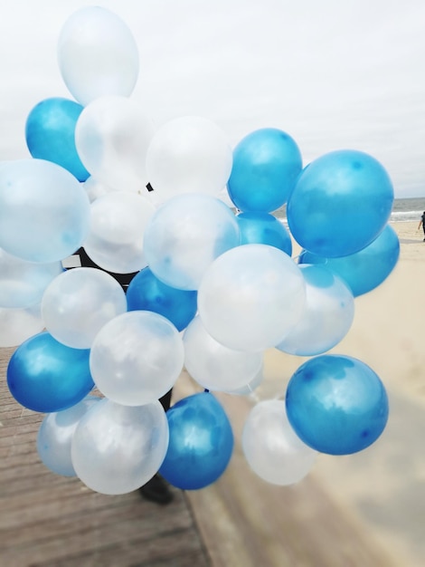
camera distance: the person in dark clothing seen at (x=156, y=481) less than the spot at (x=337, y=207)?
no
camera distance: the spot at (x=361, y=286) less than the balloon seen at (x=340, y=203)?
no
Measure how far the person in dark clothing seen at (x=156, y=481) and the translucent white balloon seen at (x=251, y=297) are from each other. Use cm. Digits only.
121.3
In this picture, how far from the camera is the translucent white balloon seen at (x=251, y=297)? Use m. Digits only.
1.276
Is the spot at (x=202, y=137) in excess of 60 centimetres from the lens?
yes
